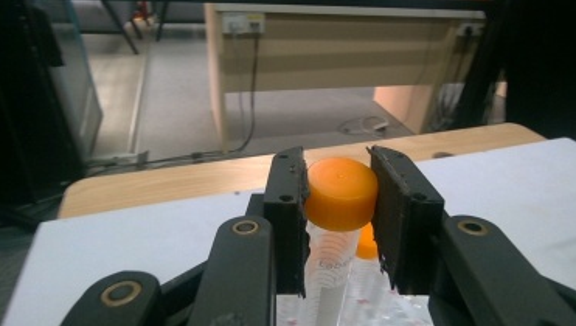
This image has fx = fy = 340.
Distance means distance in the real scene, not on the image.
Going straight from pixel (39, 266) to pixel (291, 62) covers 1.4m.
Of pixel (65, 112) and pixel (297, 199), the one nearer the lens is pixel (297, 199).
Pixel (291, 62) has a depth from the camera of 1.5m.
